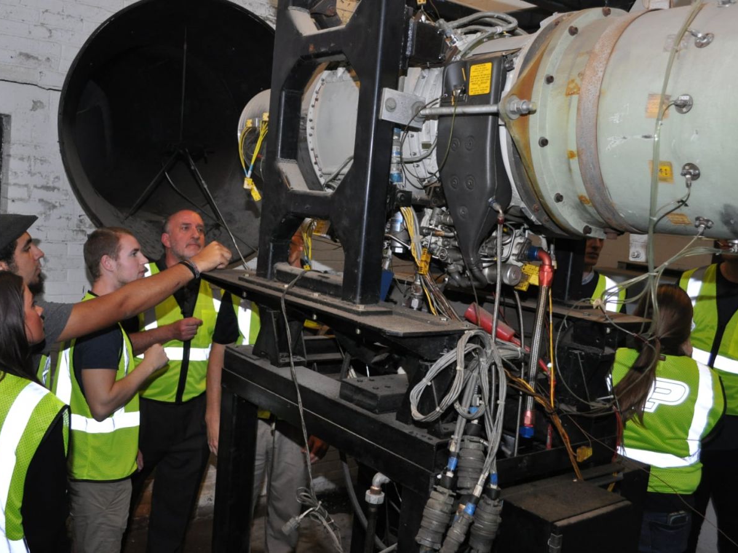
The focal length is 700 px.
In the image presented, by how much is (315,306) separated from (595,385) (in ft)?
2.30

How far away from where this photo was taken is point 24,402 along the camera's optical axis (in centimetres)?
173

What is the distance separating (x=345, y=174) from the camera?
1.63 metres

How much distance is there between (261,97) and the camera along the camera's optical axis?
2.19 m

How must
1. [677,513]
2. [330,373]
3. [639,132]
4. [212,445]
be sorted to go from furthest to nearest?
[212,445], [677,513], [330,373], [639,132]

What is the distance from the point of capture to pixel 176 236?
3203 mm

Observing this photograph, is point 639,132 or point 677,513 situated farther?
point 677,513

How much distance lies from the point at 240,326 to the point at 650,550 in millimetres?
1905

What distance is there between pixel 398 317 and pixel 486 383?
242 mm

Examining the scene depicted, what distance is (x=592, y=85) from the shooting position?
4.45 ft

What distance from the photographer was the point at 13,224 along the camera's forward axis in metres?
2.49

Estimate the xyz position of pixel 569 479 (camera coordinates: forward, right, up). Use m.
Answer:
(1.55, 0.44, -0.44)

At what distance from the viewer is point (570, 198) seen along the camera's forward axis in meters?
1.48

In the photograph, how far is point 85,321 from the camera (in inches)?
91.3

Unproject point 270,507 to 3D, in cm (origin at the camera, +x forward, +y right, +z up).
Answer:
(323, -45, -107)

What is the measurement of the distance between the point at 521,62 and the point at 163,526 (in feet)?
8.59

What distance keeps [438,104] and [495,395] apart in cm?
67

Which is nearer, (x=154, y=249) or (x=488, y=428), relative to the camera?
(x=488, y=428)

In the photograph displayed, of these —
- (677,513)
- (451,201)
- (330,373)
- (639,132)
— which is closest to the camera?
(639,132)

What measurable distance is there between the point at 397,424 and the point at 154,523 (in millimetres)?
2146

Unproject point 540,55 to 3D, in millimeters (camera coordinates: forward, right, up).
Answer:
(1459, 353, 455)

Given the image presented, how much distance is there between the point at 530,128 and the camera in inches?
56.6
